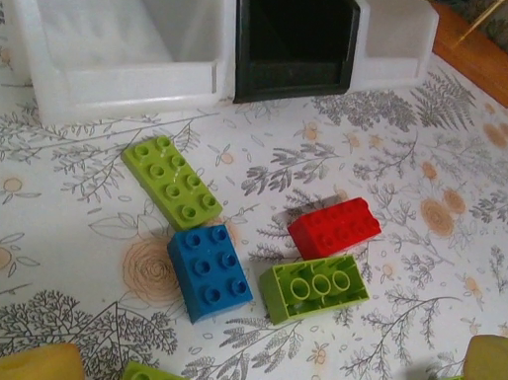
> Which horizontal direction in the image must a gripper holding the small blue brick at [204, 257] go to deliver it to the red lego at [324, 232], left or right?
right
> If sunlight bounced off a mirror at the red lego at [324, 232] and landed on the green lego at [184, 198], which way in the frame would the reflected light travel, right or left?
left
